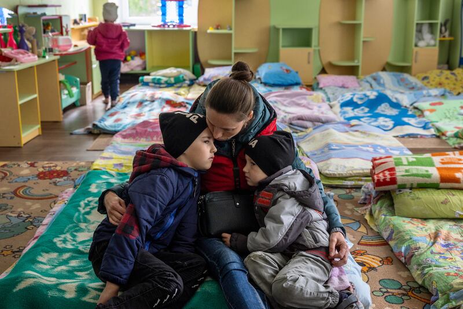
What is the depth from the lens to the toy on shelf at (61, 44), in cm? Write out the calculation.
Edges: (51, 44), (72, 44)
Real span across the line of sight ≈ 21.6 cm
Span in pixels = 72 - 51 = 21 px
Focal length ≈ 530 px
Distance = focal length × real span / span in pixels = 530 × 21.6 / 21 = 545.1 cm
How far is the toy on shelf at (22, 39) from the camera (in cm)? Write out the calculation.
Edges: (20, 24), (26, 50)
Real span across the line of sight ≈ 23.4 cm
Span in pixels = √((26 - 20)² + (50 - 24)²) = 27 px
Distance = focal length × real span / span in pixels = 530 × 23.4 / 27 = 459.3 cm
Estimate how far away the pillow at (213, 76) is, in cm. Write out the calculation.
Edges: (196, 82), (232, 65)
Real span across the line of sight ≈ 44.3 cm
Span in pixels = √((232 - 196)² + (82 - 65)²) = 40 px
Distance = focal length × real span / span in pixels = 530 × 44.3 / 40 = 587.0 cm
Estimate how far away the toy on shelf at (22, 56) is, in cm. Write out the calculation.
Edges: (2, 52), (37, 59)
Real span across the line of sight ≈ 29.9 cm
Span in pixels = √((37 - 2)² + (59 - 52)²) = 36 px
Distance = focal length × real span / span in pixels = 530 × 29.9 / 36 = 440.2 cm
